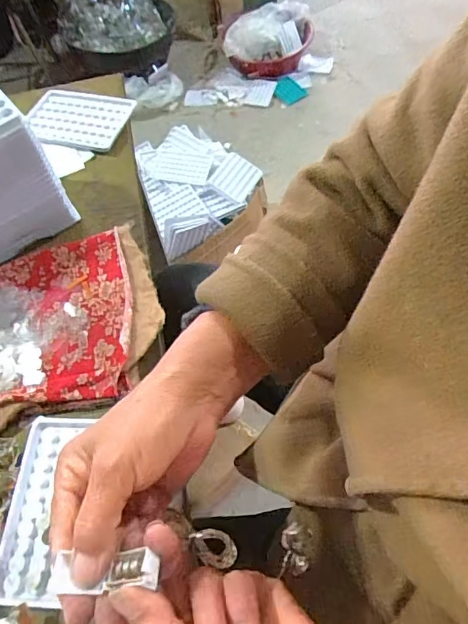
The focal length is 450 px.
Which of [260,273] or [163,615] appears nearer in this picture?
[163,615]

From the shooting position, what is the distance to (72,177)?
1.717ft

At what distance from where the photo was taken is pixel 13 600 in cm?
30.7

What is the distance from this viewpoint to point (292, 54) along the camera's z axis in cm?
167.8

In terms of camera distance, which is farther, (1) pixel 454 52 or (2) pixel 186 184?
(2) pixel 186 184

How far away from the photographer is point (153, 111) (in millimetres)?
1672

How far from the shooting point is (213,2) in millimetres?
1822

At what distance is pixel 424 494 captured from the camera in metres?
0.206

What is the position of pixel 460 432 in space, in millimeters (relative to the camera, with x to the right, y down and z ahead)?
(106, 56, 209)

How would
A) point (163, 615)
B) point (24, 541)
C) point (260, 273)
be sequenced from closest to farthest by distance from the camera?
point (163, 615) → point (260, 273) → point (24, 541)

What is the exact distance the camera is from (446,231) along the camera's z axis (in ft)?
0.639

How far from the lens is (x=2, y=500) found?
1.140ft

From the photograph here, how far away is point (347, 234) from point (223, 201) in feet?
2.468

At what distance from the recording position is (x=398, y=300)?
0.224 m

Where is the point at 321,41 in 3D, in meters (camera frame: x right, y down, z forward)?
(0.338, -1.044, 1.730)

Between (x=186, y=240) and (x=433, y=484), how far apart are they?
31.48 inches

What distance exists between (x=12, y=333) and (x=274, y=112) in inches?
58.75

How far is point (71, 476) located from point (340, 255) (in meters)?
0.212

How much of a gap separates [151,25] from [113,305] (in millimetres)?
1640

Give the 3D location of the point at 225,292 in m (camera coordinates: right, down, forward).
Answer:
(-0.006, -0.012, 0.284)

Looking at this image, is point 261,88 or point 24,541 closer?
point 24,541

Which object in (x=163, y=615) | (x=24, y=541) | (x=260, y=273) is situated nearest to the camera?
(x=163, y=615)

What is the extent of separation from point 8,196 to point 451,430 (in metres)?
0.412
